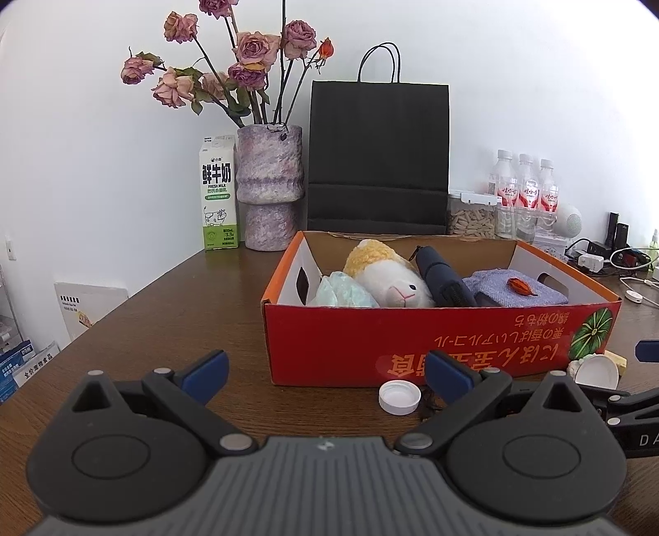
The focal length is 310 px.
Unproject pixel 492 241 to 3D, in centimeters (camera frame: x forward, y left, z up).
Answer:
(40.2, -24.2, 5.1)

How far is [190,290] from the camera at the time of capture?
1.324ft

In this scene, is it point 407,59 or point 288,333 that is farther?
point 407,59

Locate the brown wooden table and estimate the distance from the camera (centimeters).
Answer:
[173,313], 33.5 centimeters

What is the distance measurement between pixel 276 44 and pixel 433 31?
37.5cm

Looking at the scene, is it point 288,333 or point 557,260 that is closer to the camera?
point 288,333

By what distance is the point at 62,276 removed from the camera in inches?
31.48

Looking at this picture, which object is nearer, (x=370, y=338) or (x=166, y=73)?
(x=370, y=338)

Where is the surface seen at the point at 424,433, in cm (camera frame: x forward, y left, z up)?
(6.1, -2.2, -3.6)

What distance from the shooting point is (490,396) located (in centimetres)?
7.4

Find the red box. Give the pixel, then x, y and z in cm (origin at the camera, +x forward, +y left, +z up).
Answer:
(412, 334), at (20.0, -5.8, -3.9)

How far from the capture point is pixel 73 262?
77.3 centimetres

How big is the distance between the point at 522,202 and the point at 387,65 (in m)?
0.413

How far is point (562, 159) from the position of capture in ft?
1.812

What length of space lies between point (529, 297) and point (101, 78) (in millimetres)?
1084

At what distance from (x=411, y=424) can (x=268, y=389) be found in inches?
4.28

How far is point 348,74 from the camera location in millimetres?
550

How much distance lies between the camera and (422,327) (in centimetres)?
19.7

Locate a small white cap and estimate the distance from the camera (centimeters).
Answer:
(400,397), 19.9 centimeters

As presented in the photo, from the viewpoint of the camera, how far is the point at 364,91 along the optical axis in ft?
1.577
